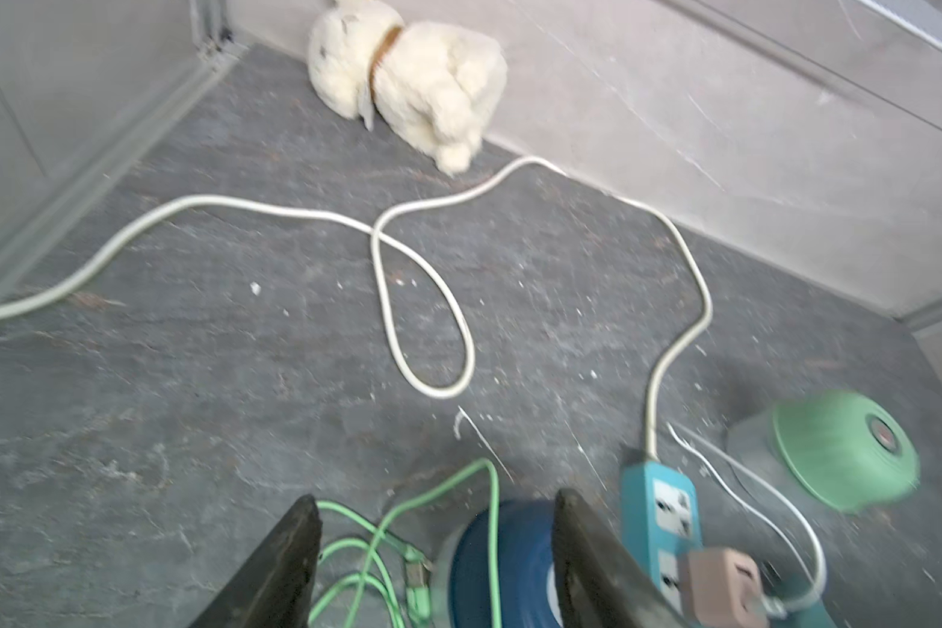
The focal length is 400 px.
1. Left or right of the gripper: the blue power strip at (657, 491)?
right
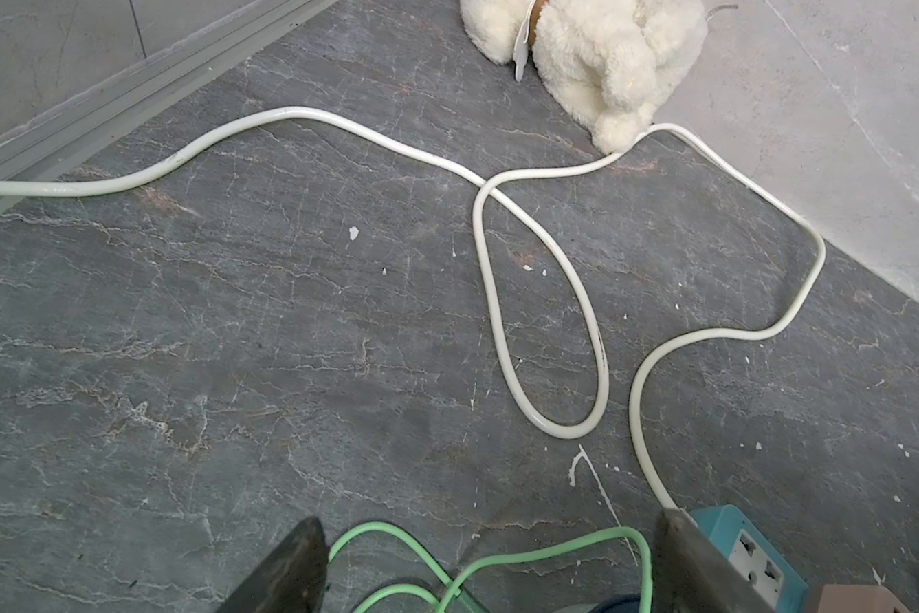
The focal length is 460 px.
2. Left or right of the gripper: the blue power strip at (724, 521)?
right
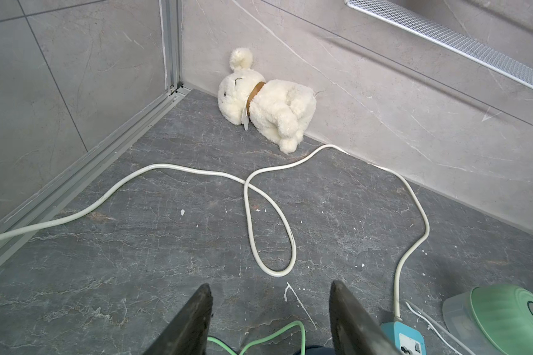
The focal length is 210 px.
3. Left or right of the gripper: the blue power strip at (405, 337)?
right
